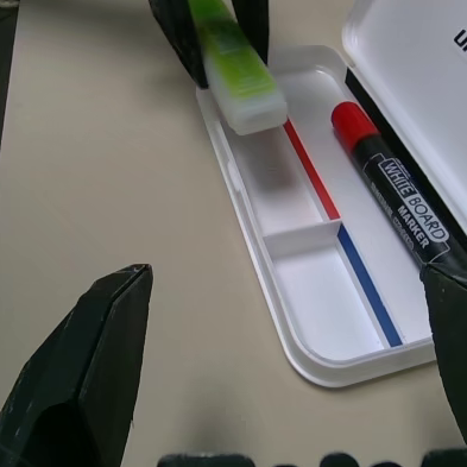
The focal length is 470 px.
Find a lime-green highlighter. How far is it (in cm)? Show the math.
Position in the image: (248, 96)
Edges: (204, 70), (251, 46)
Span in the image = sqrt((251 - 204)^2 + (70 - 46)^2) = 53 px
Actual span: about 2.3 cm
Distance = focal length * actual span / span in the image = 470 * 2.3 / 53 = 20.4 cm
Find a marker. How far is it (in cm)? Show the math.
Position in the image: (422, 231)
Edges: (383, 209), (415, 185)
Span in the image = sqrt((415 - 383)^2 + (209 - 185)^2) = 40 px
Actual span: about 1.7 cm
Distance = focal length * actual span / span in the image = 470 * 1.7 / 40 = 20.0 cm
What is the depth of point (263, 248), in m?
0.19
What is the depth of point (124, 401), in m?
0.10
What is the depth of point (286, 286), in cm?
18.8
